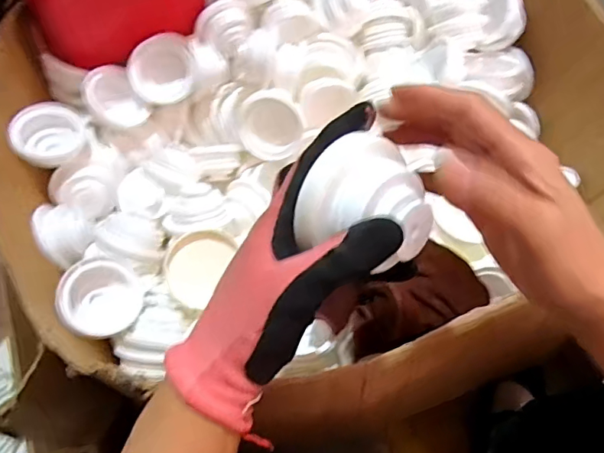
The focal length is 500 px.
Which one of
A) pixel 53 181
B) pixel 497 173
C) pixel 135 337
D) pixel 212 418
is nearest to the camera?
pixel 497 173

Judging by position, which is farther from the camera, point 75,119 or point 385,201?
point 75,119

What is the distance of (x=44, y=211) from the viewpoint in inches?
20.17

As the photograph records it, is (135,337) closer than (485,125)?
No

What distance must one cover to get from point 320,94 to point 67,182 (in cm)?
29.7

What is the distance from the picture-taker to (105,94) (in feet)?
1.80

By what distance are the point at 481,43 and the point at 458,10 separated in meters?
0.05

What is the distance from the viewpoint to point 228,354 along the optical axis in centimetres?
24.7

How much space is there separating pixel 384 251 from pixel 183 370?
0.375 ft

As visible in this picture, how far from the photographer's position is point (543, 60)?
61.5cm

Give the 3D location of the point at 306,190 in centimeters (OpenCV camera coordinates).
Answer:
(0.3, -1.9, 25.7)

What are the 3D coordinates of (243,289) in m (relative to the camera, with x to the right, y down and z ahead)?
(-0.029, 0.031, 0.250)

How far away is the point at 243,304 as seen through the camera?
24.7 cm

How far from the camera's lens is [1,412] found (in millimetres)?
363

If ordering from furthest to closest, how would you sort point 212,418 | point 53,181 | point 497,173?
1. point 53,181
2. point 212,418
3. point 497,173

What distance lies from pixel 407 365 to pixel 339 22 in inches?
15.93

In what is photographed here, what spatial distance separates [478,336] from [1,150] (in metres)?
0.49

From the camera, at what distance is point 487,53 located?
0.63 metres

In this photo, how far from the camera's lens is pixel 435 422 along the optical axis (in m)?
0.74

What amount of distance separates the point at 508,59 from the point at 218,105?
0.36m

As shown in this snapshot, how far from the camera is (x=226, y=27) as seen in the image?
58.5 cm

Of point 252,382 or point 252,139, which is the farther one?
point 252,139

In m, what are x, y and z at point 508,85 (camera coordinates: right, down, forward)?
(0.246, -0.168, 0.601)
